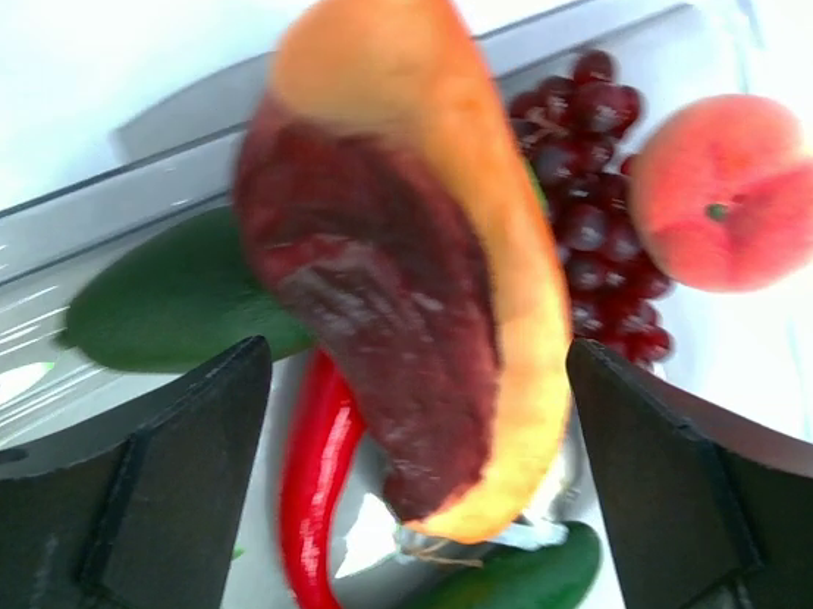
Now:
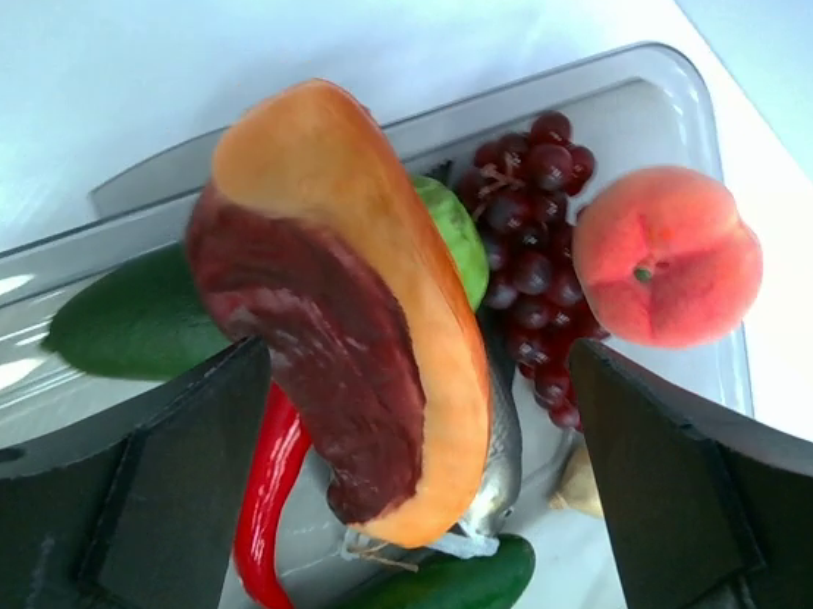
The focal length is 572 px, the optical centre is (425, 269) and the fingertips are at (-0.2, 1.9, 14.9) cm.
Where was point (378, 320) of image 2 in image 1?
[455, 269]
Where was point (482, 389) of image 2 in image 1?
[565, 344]
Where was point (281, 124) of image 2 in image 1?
[360, 4]
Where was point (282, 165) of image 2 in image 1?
[360, 59]
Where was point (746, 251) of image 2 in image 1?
out of view
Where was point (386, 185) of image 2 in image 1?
[477, 88]
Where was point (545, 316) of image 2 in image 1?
[599, 275]
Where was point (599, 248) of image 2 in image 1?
[666, 188]
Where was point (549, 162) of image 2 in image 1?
[599, 101]
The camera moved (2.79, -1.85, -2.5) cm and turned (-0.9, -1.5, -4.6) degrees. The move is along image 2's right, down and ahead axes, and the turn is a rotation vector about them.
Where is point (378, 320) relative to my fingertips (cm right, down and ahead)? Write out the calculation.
In image 1: (455, 269)
Lens distortion: small
Without the rotation = (455, 269) rotated by (0.9, 1.5, 4.6) degrees = (470, 263)
Parallax in x = 470 - 378 = 92 px
Pixels from centre = 470 - 425 = 45 px
Depth = (focal length * move right - pixels from centre * move ahead) / parallax = (572 * 2.79 - 45 * (-2.5)) / 92 = (1595.88 - (-112.5)) / 92 = 1708.38 / 92 = 18.6 cm
Right of the camera = (x - centre x) * depth / focal length = (378 - 425) * 18.6 / 572 = -1.5 cm
Down from the camera = (y - centre y) * depth / focal length = (320 - 269) * 18.6 / 572 = 1.7 cm
Offset = (right, down, depth) - fingertips = (-1.5, 1.7, 18.6) - (-0.2, 1.9, 14.9) = (-1.3, -0.2, 3.7) cm
Would the fingertips close on that exact spot? no
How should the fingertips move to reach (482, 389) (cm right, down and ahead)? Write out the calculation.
In image 1: (565, 344)
Lens distortion: small
Without the rotation = (565, 344) rotated by (0.9, 1.5, 4.6) degrees = (574, 347)
Parallax in x = 574 - 482 = 92 px
Pixels from centre = 574 - 425 = 149 px
Depth = (focal length * move right - pixels from centre * move ahead) / parallax = (572 * 2.79 - 149 * (-2.5)) / 92 = (1595.88 - (-372.5)) / 92 = 1968.38 / 92 = 21.4 cm
Right of the camera = (x - centre x) * depth / focal length = (482 - 425) * 21.4 / 572 = 2.1 cm
Down from the camera = (y - centre y) * depth / focal length = (389 - 269) * 21.4 / 572 = 4.5 cm
Offset = (right, down, depth) - fingertips = (2.1, 4.5, 21.4) - (-0.2, 1.9, 14.9) = (2.3, 2.6, 6.5) cm
Would the fingertips close on that exact spot? no
